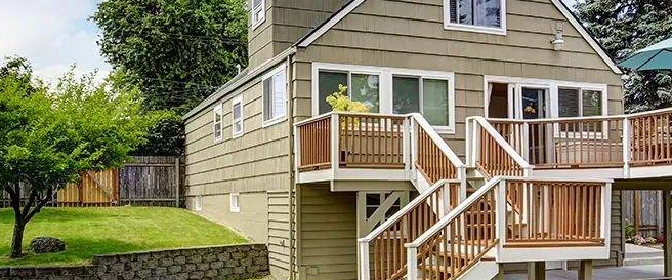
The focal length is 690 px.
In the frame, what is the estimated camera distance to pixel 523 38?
13.8 meters

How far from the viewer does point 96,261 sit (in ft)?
37.8

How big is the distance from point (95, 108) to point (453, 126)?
6528 mm

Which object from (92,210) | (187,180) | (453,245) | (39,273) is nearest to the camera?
(453,245)

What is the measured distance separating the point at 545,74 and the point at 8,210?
13.3 metres

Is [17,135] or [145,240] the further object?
[145,240]

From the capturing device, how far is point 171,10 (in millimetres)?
29479

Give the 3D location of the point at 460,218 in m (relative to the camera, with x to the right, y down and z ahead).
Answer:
(1.47, 0.93, 8.26)

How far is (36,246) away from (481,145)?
7.85 meters

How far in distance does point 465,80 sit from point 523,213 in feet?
16.8

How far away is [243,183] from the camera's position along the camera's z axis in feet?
49.0

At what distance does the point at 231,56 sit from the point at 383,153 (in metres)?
21.1

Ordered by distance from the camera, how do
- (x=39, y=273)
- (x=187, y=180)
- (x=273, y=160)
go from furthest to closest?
(x=187, y=180) → (x=273, y=160) → (x=39, y=273)

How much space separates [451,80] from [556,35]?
2673 millimetres

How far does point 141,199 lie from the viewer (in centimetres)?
2085

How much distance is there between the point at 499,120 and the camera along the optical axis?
35.0 feet

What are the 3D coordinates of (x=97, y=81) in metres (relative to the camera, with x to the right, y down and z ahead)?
(-4.47, -1.10, 12.81)

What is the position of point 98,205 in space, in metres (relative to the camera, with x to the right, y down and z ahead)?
(-6.95, 1.92, 20.03)

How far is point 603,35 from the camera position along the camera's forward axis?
78.2ft

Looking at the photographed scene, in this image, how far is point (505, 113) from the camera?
14.8m

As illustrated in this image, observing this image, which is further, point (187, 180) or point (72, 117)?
point (187, 180)

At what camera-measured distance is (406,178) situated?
11.0 metres

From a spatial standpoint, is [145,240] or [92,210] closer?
[145,240]
